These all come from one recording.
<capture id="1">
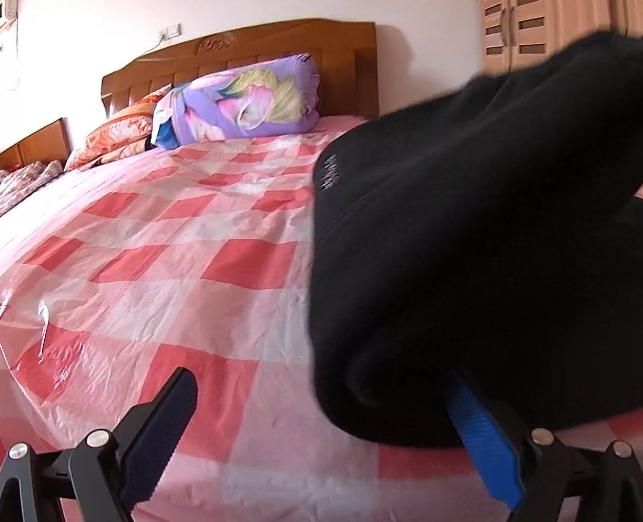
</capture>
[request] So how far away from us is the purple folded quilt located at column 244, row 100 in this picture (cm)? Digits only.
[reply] 110.8
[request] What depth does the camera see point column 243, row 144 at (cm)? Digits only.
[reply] 59.9
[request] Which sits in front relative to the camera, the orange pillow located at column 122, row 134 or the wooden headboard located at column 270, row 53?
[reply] orange pillow
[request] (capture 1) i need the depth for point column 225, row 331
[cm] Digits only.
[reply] 16.4
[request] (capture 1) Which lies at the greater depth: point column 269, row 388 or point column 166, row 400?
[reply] point column 269, row 388
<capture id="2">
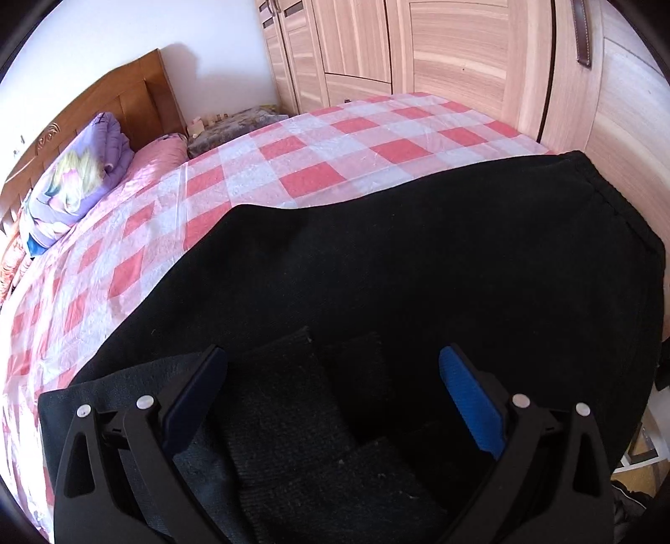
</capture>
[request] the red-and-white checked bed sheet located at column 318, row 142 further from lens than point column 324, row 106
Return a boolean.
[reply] False
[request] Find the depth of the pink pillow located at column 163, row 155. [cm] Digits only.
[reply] 83.9
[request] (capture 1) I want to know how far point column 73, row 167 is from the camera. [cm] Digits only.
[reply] 130.1
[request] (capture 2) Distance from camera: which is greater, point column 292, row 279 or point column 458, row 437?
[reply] point column 292, row 279
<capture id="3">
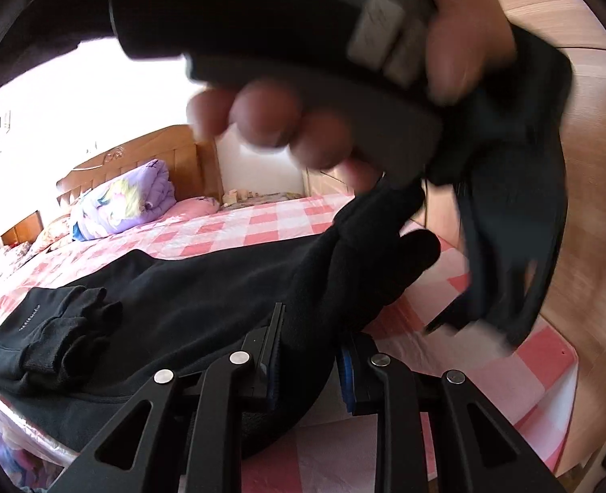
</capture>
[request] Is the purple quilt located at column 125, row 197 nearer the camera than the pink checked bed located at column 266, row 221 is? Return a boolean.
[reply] False
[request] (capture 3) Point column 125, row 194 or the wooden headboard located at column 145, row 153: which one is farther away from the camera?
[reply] wooden headboard located at column 145, row 153
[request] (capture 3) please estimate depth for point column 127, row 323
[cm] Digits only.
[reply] 20.6
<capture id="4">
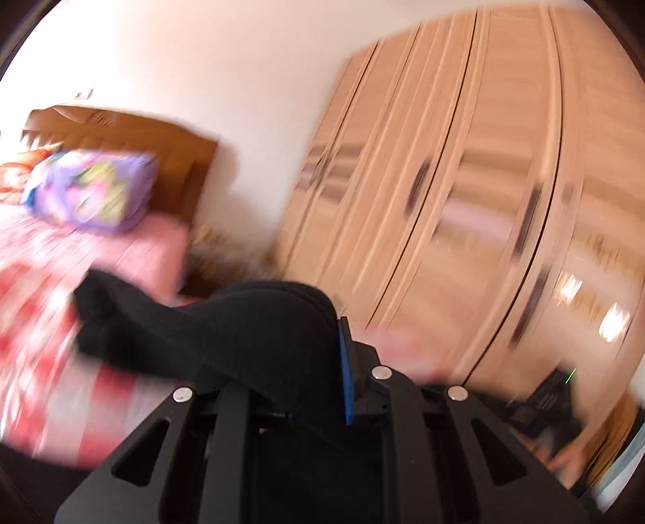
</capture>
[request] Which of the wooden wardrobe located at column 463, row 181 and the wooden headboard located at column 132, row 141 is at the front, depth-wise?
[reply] wooden wardrobe
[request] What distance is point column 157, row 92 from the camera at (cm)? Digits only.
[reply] 108.4
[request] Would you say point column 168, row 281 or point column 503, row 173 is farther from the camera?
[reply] point column 168, row 281
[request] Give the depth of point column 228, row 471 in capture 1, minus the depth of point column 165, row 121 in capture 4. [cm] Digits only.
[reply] -106.8
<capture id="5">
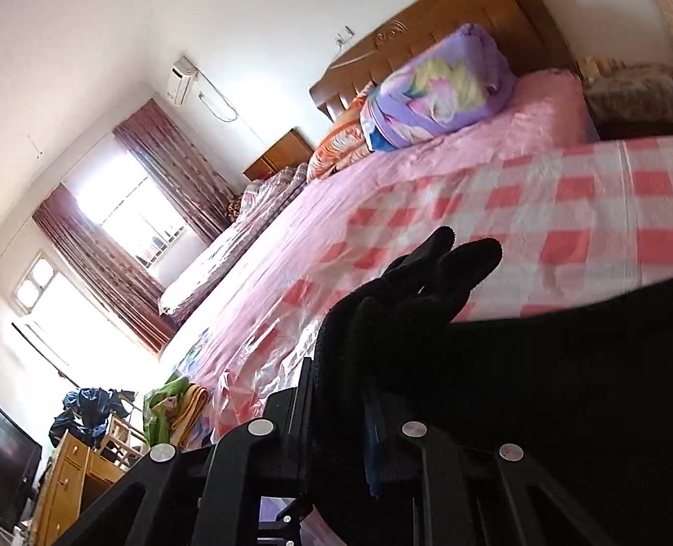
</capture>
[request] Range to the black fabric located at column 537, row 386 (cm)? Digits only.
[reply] 18.9
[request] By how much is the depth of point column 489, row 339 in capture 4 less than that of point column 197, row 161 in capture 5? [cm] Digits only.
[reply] 338.2
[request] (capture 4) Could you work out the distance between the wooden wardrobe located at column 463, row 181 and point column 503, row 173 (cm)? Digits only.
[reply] 14.1
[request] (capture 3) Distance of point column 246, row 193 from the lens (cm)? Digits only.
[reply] 179.2
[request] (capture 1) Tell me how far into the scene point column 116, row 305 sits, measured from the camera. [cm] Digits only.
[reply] 18.6
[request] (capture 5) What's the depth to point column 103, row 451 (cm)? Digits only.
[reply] 190.4
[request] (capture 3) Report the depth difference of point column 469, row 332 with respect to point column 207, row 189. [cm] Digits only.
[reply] -152.4
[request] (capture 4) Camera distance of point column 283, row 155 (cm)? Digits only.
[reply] 163.8
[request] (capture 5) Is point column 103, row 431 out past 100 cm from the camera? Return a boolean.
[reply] True
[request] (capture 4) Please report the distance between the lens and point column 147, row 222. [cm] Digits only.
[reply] 106.4
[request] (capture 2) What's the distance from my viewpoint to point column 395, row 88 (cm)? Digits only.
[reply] 52.5
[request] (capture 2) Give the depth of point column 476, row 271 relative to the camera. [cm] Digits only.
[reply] 13.8
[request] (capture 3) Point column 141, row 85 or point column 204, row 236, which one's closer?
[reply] point column 204, row 236
